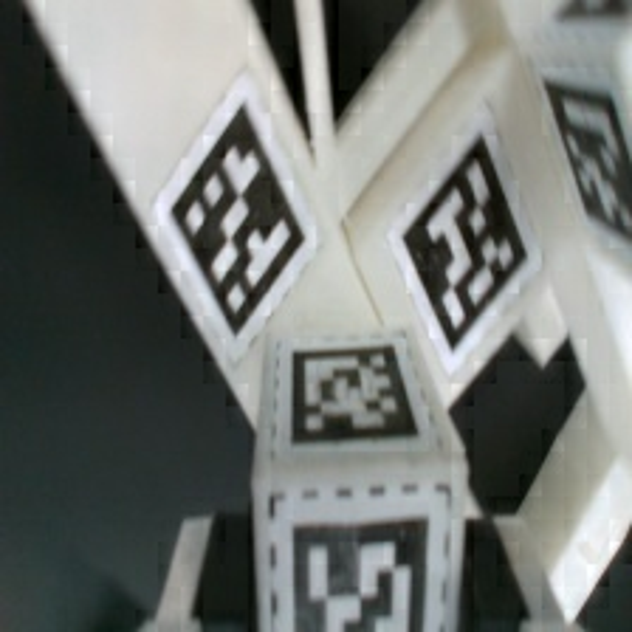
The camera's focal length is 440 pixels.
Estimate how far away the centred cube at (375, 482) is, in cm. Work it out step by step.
Actual size ≈ 2.9 cm
Opposite edges: (255, 482), (464, 482)
Size in the image = 464 − 255 = 209 px
Depth = focal length × actual size / size in the image = 440 × 2.9 / 209 = 6.1 cm
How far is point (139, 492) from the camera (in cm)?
21.7
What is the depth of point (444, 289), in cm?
10.3
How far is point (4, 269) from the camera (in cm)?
19.1
